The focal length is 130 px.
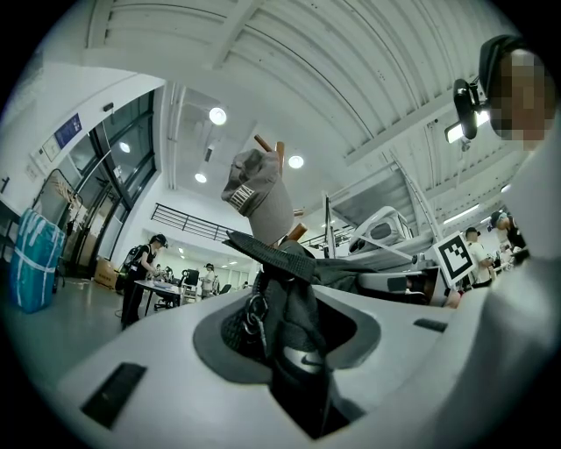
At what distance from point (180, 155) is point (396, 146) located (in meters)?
5.967

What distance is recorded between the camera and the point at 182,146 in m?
3.510

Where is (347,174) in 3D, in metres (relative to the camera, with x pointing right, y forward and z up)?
(1.020, 1.896, 0.744)

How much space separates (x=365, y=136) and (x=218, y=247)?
5.600 metres

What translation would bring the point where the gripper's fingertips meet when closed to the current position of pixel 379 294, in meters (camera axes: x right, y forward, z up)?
(0.131, 0.039, -0.050)

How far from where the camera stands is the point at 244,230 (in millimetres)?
5894

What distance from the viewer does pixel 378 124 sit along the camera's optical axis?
1.152 m

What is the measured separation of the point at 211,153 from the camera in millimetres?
3675

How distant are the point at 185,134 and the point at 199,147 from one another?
0.642 meters

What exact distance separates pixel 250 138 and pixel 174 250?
17.198 ft

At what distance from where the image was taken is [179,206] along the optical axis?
4525mm

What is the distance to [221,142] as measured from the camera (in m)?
3.669

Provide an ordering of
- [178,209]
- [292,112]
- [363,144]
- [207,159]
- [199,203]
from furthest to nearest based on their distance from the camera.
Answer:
[199,203] > [178,209] > [207,159] > [363,144] > [292,112]

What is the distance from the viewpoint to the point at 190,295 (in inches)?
124.44

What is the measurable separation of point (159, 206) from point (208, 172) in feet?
7.865

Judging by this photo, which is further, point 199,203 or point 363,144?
point 199,203

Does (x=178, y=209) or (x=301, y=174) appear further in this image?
(x=178, y=209)

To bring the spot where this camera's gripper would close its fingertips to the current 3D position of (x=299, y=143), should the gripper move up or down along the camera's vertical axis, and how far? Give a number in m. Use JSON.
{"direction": "up", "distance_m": 1.037}

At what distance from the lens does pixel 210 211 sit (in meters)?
5.270

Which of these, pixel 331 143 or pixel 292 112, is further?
pixel 331 143

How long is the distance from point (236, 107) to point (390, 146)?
6.023 ft

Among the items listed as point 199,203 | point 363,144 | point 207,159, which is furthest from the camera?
point 199,203

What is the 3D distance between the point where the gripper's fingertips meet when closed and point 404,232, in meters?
0.776

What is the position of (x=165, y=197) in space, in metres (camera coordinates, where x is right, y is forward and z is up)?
(-4.762, 4.264, 0.987)

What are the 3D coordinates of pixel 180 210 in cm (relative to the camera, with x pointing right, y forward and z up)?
(-411.9, 451.1, 48.4)

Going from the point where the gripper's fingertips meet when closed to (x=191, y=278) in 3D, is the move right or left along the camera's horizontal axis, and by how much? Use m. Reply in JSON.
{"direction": "left", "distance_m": 2.536}

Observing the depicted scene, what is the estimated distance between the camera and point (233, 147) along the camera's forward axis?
3.912 meters
